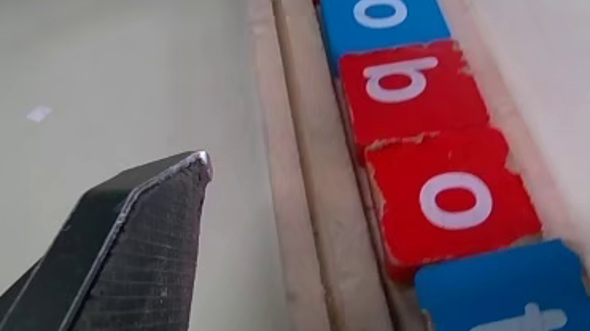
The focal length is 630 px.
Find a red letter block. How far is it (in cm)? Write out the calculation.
Pixel: (407, 91)
Endpoints: (347, 110), (469, 74)
Size in the image = √((469 − 347)² + (110 − 74)²) = 127 px
Real size ≈ 3.0 cm
Distance from the camera = focal length × real size ÷ size in the image = 630 × 3.0 ÷ 127 = 14.9 cm
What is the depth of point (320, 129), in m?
0.15
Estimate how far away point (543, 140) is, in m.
0.15
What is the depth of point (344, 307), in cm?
11.6
